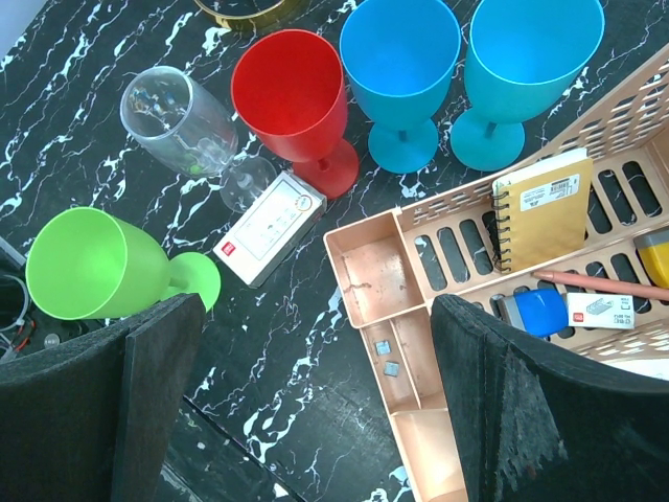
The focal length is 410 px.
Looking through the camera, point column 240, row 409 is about 17 inches away.
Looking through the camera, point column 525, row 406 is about 3 inches away.
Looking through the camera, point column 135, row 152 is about 20 inches away.
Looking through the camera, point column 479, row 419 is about 4 inches away.
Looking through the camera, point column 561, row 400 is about 3 inches away.
